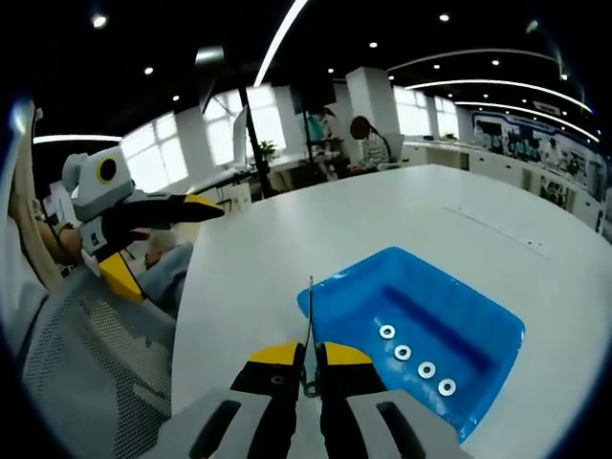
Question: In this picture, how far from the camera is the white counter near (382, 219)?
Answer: 391 mm

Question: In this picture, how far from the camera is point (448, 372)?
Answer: 113 mm

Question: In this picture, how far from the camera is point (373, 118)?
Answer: 3045 mm

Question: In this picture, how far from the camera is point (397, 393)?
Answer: 50 mm

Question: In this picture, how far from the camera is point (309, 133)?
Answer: 1634 mm

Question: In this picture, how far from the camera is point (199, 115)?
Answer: 3023 mm

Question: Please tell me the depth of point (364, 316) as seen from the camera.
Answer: 193 mm

